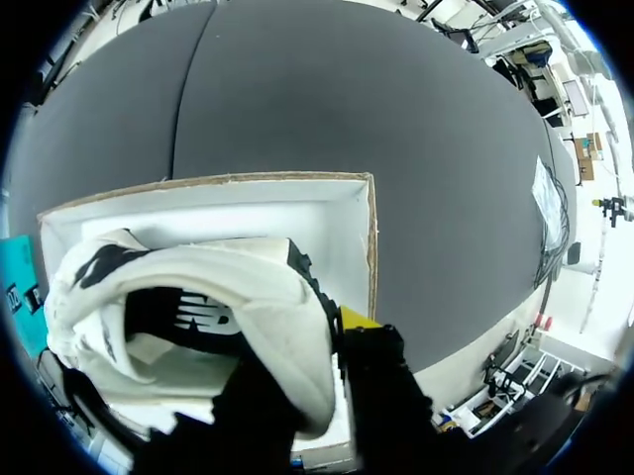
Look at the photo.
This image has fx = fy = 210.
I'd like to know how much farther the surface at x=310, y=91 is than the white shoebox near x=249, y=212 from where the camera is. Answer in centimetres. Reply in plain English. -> Just about 2.8 cm.
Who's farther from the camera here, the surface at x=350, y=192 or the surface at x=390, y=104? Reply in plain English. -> Looks like the surface at x=390, y=104.
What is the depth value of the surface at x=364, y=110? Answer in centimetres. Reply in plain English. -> Roughly 22.3 cm.
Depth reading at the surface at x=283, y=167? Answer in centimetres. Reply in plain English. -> 21.2 cm from the camera.
